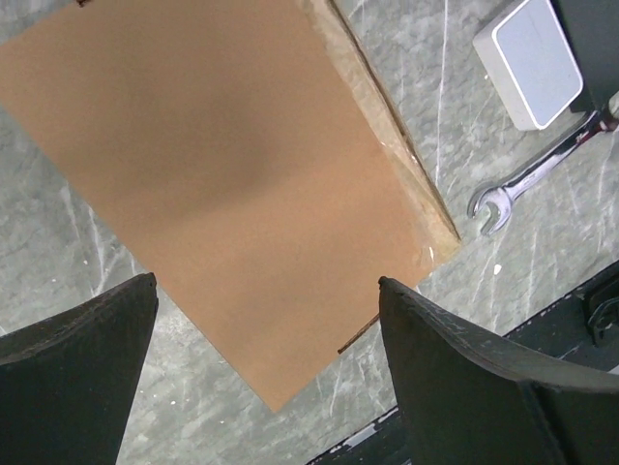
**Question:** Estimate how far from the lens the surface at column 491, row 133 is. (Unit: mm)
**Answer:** Roughly 396 millimetres

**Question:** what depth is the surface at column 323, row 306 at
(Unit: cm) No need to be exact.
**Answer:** Roughly 28 centimetres

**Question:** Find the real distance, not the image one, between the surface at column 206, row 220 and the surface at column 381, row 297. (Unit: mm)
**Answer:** Roughly 130 millimetres

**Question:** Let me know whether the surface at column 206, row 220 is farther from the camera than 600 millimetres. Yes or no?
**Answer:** No

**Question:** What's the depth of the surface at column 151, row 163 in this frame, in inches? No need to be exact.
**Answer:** Roughly 9 inches

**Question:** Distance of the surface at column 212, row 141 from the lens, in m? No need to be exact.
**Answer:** Roughly 0.23 metres

